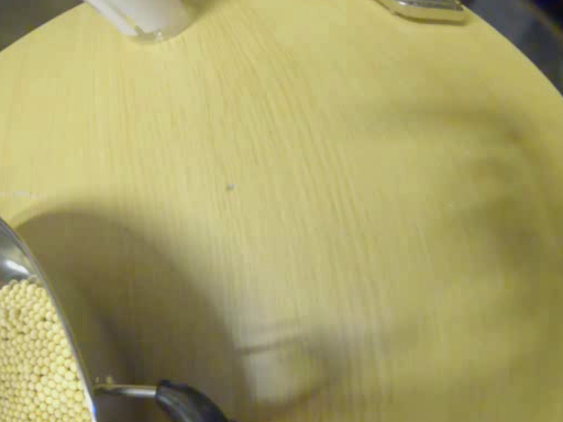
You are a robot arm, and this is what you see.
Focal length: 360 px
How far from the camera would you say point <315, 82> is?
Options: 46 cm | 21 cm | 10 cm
21 cm
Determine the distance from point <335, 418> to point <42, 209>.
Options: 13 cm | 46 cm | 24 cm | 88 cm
24 cm
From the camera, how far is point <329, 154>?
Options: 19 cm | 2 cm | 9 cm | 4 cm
19 cm
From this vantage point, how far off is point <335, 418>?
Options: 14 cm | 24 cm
14 cm
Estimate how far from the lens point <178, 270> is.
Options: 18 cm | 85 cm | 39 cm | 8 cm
18 cm
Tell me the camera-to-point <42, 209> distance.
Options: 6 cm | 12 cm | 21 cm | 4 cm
21 cm
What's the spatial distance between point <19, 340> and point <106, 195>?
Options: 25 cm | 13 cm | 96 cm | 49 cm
13 cm
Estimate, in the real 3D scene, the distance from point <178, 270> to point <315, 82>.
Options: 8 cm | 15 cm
15 cm
